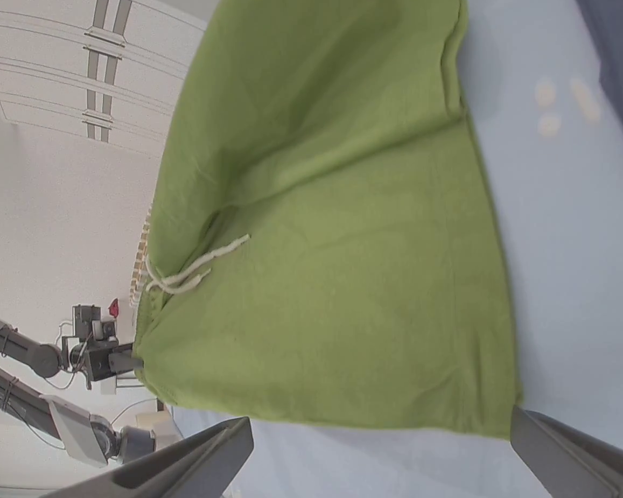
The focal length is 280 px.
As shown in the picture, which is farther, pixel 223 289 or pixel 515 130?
pixel 223 289

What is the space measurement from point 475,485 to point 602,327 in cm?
8.3

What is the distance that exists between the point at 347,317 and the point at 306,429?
90 mm

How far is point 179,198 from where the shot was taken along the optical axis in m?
0.262

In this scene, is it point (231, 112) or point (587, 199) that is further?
point (231, 112)

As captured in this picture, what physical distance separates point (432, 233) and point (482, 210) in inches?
1.00

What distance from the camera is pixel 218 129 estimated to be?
0.212 meters

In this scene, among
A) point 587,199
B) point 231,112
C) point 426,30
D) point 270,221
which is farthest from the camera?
point 270,221

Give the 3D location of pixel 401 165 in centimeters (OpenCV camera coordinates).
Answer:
(4.6, -4.5, 14.0)

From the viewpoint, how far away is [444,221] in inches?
4.54

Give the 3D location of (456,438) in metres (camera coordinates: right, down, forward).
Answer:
(0.058, 0.080, 0.090)

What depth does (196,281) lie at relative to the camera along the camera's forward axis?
1.184 ft

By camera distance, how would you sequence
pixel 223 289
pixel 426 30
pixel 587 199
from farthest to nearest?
pixel 223 289
pixel 426 30
pixel 587 199

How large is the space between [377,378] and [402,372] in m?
0.016

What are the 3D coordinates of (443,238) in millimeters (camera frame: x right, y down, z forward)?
(58, -6, 114)

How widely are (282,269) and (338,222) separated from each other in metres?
0.066

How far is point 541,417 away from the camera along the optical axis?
0.183 feet

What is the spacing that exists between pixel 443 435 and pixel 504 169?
4.80 inches

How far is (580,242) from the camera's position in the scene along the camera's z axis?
7.1 centimetres

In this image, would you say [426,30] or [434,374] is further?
[426,30]

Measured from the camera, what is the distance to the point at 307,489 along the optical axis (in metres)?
0.158

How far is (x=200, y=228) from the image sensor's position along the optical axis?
305 mm

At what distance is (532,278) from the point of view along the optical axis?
8.4cm
